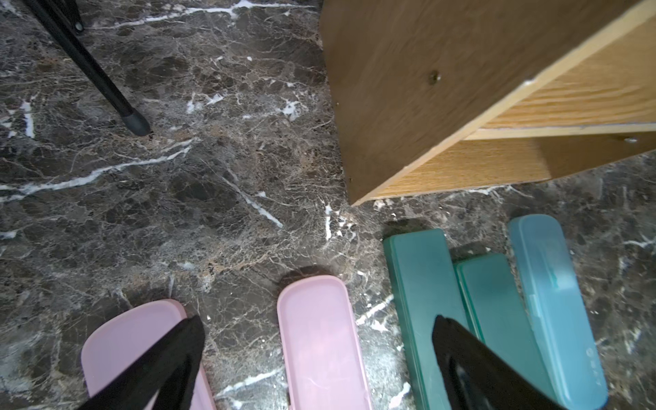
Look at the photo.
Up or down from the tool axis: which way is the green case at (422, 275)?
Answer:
Down
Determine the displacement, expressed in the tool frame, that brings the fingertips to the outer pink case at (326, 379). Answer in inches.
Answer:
Right 0.2 in / down 5.9 in / forward 2.3 in
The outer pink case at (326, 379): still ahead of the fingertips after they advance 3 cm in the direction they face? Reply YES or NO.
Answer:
YES
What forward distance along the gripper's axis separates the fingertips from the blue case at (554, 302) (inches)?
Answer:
5.4 in
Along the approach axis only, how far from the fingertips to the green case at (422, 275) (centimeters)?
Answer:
12.7 cm
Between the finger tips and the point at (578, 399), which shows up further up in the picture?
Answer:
The finger tips
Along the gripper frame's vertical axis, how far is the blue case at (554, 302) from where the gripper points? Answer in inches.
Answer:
Down 5.8 in
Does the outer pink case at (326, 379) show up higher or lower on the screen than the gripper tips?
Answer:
Lower
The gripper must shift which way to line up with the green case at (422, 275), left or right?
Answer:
Right
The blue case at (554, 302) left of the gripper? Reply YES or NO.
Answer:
NO
